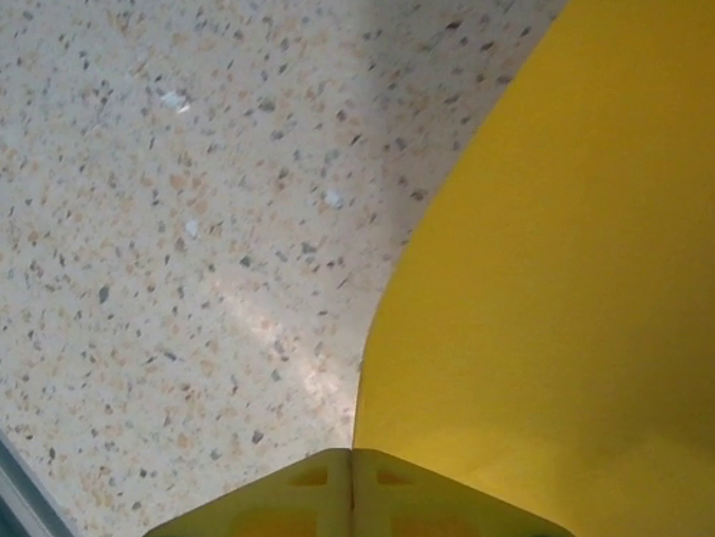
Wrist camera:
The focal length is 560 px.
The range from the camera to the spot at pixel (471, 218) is 12.5 centimetres.
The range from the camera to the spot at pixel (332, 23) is 13.5 centimetres.
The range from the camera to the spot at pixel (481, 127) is 12.4 centimetres.
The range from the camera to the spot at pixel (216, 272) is 14.8 centimetres.
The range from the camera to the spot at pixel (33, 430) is 17.3 centimetres.
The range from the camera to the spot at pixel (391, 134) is 13.1 centimetres.
